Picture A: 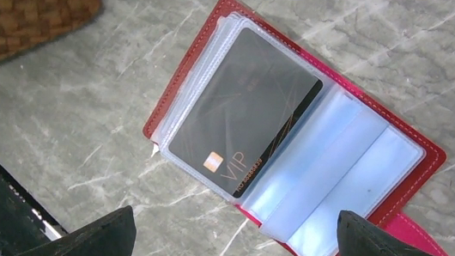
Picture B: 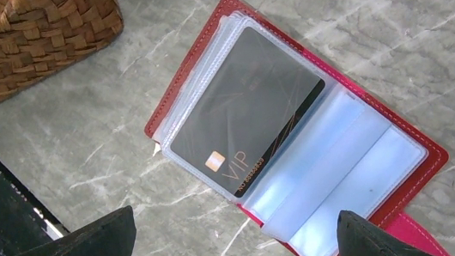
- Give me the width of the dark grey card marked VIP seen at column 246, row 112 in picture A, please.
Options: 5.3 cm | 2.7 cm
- 5.3 cm
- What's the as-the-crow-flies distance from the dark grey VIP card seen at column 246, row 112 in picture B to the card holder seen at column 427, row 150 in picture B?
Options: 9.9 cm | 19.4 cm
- 9.9 cm
